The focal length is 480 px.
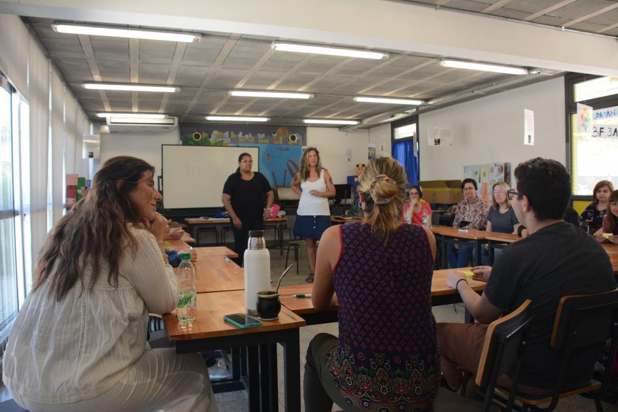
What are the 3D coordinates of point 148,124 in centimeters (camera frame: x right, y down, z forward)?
(-373, -189, 1110)

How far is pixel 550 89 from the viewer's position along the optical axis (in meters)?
7.70

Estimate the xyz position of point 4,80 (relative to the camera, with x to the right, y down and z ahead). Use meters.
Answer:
(-2.58, -1.06, 4.05)

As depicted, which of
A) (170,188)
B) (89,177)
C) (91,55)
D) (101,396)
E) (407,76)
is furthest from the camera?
(89,177)

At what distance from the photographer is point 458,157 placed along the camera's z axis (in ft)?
32.0

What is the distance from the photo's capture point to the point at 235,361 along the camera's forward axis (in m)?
2.89

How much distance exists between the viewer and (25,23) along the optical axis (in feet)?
17.1

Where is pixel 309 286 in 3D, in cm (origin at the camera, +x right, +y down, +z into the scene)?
(0, 40, 236)

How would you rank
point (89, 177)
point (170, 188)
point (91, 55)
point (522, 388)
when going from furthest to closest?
point (89, 177) > point (170, 188) > point (91, 55) > point (522, 388)

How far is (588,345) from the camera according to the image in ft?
5.59

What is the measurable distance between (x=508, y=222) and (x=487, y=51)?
191 centimetres

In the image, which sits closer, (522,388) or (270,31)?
(522,388)

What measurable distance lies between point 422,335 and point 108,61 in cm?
659

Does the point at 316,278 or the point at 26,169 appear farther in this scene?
the point at 26,169

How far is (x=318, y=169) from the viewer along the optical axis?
5465 millimetres

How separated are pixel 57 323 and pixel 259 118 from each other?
10450mm

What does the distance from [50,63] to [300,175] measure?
13.4 ft

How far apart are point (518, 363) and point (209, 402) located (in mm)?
1057

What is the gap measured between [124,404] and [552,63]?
19.6 feet

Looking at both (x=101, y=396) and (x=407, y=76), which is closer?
(x=101, y=396)

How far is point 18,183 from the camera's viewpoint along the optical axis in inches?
173

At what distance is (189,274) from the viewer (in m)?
1.88

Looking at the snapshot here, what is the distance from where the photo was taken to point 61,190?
750 centimetres
